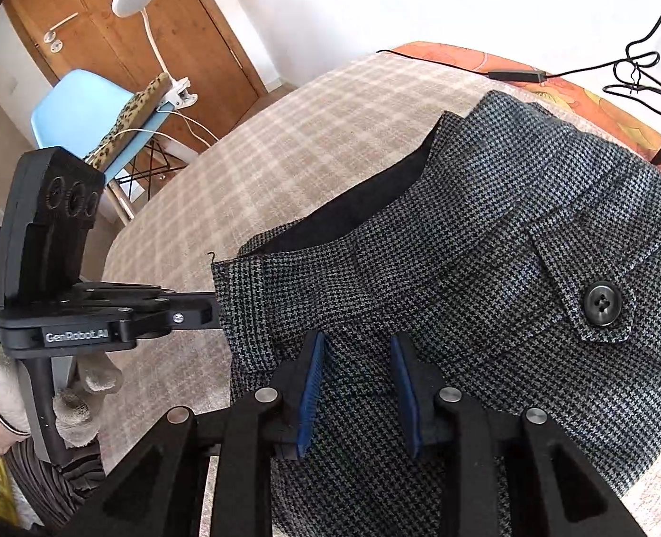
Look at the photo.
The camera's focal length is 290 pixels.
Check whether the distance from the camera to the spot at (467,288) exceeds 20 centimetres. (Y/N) N.
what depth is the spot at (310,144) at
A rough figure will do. Estimated at 26 centimetres.
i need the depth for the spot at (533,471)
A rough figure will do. Somewhere near 4 centimetres.
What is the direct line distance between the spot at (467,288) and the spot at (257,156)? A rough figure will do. Close to 25 centimetres.
